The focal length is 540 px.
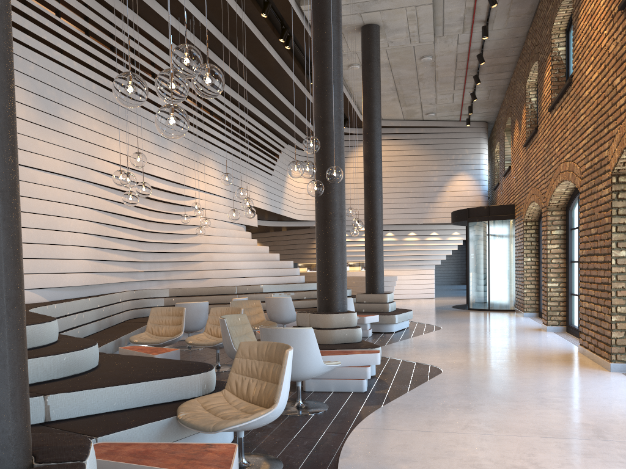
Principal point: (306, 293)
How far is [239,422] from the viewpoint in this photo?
303cm

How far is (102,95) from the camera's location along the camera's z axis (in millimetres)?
7748

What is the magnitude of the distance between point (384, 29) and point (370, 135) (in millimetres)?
2202

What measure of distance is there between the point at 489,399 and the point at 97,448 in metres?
3.55

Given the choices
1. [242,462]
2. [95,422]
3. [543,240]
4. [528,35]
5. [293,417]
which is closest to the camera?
[95,422]

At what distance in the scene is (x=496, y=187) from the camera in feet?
59.9

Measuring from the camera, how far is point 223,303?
1123 centimetres

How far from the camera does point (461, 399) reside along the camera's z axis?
501cm

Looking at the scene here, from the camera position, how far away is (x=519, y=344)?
8281 millimetres

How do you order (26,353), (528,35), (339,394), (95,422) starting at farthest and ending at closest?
1. (528,35)
2. (339,394)
3. (95,422)
4. (26,353)

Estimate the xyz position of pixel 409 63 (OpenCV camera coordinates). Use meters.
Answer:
(2.48, -5.55, 13.01)

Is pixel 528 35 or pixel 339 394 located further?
pixel 528 35

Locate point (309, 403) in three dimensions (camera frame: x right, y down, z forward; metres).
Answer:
(0.02, 1.02, 4.92)

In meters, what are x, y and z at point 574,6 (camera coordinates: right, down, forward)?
(3.74, -4.01, 7.54)

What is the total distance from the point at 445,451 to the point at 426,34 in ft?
32.7

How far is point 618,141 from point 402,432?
411 cm

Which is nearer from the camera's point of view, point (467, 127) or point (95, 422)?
point (95, 422)

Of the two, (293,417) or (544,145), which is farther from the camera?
(544,145)

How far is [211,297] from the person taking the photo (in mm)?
11071

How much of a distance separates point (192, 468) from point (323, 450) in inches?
57.3

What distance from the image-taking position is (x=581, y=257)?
7333mm

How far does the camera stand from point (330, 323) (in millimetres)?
6319

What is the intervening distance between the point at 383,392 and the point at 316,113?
341cm
